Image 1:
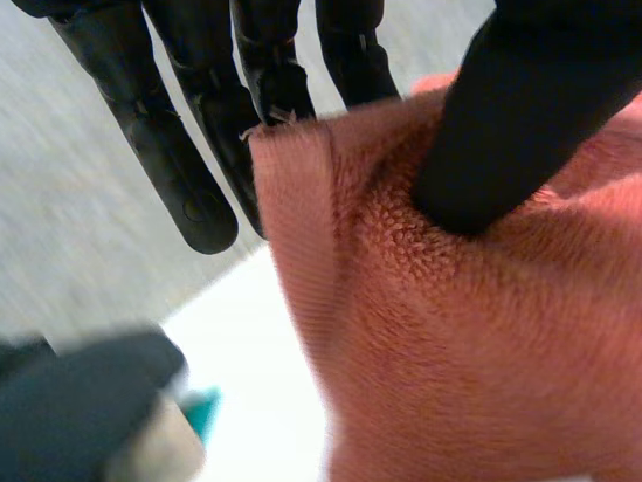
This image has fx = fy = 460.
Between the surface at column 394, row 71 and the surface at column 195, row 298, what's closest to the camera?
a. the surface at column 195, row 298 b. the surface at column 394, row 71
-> a
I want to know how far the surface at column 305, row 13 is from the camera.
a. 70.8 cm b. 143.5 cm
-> a
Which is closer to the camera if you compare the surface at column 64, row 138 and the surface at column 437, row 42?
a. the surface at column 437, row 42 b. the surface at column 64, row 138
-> b
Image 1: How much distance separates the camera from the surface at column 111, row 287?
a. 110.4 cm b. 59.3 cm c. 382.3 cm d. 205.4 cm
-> b
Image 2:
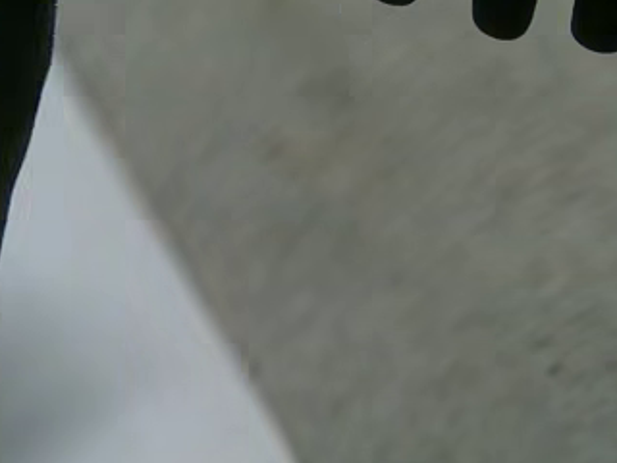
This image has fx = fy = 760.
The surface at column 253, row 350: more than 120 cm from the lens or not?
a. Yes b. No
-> b
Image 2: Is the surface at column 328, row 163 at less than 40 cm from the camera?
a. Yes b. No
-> b
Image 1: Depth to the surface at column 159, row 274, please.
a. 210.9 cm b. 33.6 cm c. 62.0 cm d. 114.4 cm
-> c
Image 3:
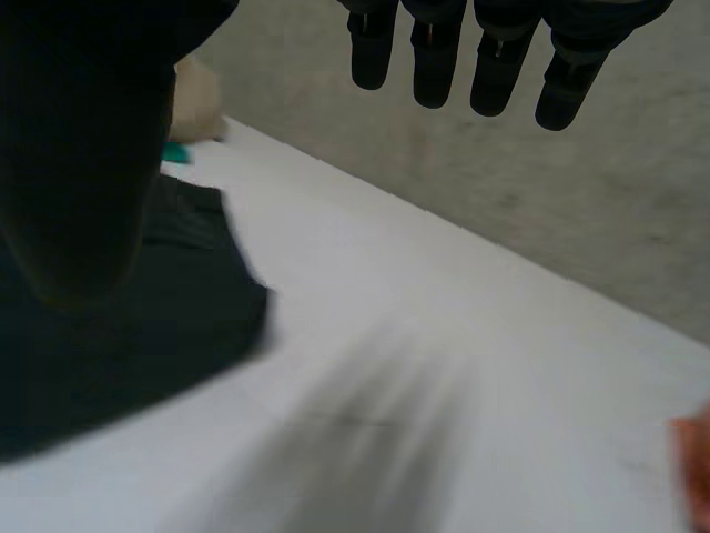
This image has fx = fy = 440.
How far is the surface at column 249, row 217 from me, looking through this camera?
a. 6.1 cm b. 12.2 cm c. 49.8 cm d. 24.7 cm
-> c
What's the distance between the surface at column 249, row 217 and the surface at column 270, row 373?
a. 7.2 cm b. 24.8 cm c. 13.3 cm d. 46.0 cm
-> b
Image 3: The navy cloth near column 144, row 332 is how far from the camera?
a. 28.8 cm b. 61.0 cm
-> a
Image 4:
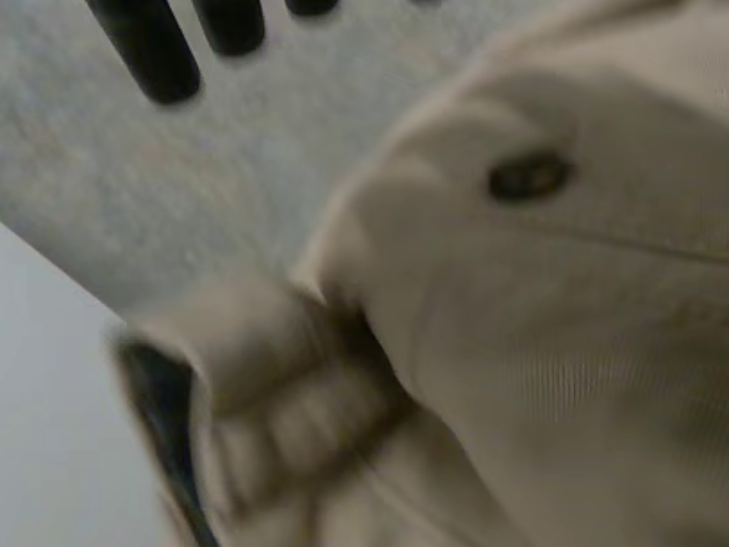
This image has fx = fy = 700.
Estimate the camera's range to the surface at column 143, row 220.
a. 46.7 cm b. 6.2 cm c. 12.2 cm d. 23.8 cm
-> a
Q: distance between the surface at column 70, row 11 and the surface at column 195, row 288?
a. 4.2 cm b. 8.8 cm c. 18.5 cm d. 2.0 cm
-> c
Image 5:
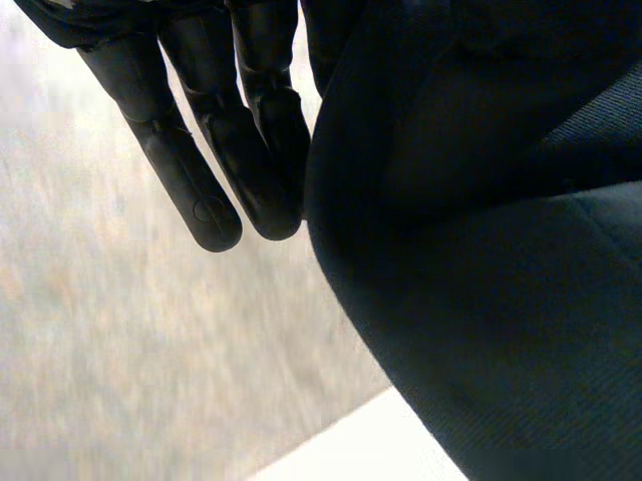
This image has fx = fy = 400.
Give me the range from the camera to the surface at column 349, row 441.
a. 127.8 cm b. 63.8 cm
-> b
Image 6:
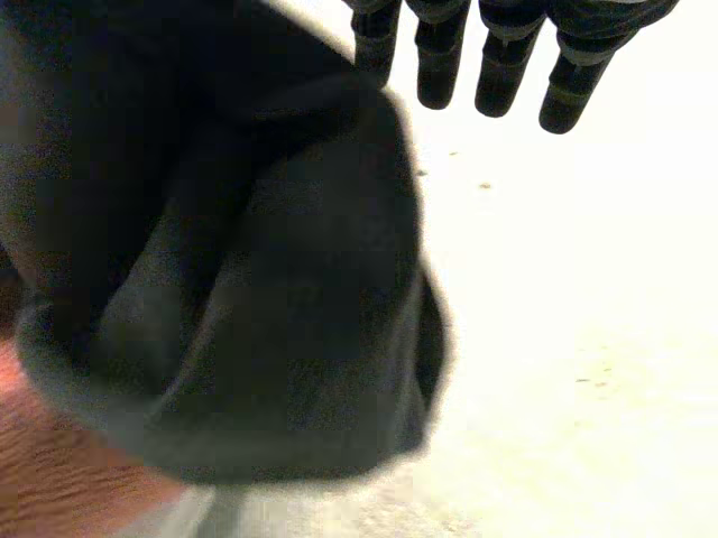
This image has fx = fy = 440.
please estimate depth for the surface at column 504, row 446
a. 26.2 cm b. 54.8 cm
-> b
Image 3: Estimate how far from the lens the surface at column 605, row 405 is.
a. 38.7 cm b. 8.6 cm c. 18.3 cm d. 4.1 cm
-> a
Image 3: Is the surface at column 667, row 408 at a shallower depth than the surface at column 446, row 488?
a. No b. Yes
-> a
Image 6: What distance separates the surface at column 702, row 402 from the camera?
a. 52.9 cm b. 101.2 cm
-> a
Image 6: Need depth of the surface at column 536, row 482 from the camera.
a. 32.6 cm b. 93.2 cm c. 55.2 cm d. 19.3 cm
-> c
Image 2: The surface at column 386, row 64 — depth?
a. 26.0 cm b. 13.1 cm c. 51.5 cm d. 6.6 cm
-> c
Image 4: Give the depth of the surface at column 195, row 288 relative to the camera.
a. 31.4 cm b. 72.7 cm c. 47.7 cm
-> c
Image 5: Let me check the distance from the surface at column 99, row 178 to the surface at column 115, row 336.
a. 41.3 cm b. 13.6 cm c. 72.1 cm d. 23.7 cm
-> d
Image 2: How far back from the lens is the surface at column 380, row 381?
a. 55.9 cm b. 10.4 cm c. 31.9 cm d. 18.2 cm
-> a
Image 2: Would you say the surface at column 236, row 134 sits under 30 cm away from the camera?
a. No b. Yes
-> a
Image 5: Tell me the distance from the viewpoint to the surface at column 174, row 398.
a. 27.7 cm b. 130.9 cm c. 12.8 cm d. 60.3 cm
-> d
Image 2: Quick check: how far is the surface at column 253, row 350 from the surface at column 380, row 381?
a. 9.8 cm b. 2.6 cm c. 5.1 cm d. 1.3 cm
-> a
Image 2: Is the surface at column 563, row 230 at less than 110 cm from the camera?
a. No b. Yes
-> b
